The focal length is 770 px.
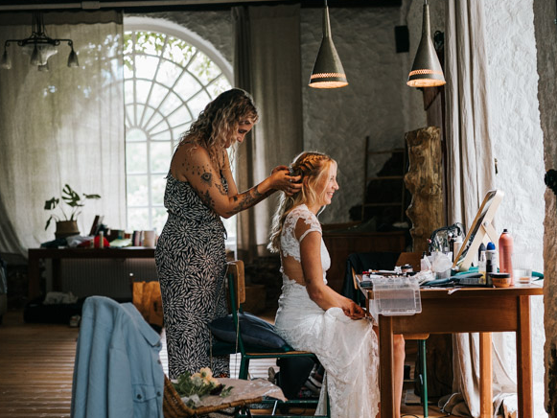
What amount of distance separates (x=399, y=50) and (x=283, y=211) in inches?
192

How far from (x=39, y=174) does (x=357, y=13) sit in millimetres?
4307

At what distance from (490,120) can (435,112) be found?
4.57 feet

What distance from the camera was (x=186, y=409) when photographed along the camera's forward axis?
2.56m

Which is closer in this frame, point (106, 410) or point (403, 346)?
point (106, 410)

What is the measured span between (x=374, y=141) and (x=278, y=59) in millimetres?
1491

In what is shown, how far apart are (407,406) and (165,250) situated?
1718 mm

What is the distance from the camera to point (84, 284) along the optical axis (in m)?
9.60

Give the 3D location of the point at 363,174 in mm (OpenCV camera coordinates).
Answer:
(1023, -418, 9150)

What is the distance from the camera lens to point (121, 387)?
2.45 m

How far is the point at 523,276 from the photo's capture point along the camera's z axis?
3459mm

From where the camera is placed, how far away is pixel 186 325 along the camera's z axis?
372 centimetres

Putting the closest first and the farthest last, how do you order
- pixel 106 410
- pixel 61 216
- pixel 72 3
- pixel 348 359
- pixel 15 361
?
1. pixel 106 410
2. pixel 348 359
3. pixel 15 361
4. pixel 72 3
5. pixel 61 216

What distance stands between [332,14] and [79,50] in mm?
3091

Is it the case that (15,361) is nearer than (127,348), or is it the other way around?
(127,348)

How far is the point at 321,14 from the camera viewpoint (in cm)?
938

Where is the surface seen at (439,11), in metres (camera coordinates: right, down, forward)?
(1.21, -1.48, 5.73)

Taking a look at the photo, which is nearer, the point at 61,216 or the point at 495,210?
the point at 495,210

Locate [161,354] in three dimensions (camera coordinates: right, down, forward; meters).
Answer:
(-0.96, 1.20, 6.37)

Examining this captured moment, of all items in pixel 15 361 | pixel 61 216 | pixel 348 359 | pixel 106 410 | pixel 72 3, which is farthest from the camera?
pixel 61 216

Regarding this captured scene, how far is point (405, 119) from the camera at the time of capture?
9036 millimetres

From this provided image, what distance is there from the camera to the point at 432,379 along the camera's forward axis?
180 inches

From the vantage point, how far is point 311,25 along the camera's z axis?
940 centimetres
